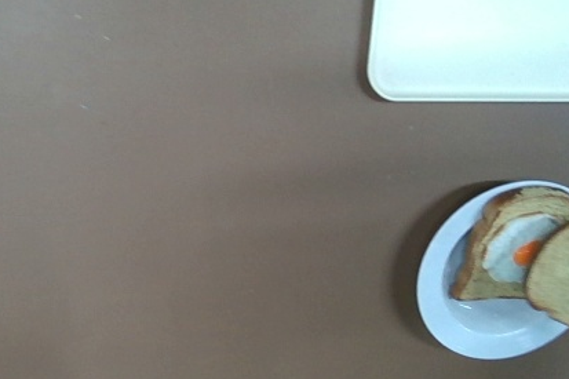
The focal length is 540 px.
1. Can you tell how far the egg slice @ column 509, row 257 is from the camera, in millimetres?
577 millimetres
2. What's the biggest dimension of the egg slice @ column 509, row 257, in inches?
3.4 inches
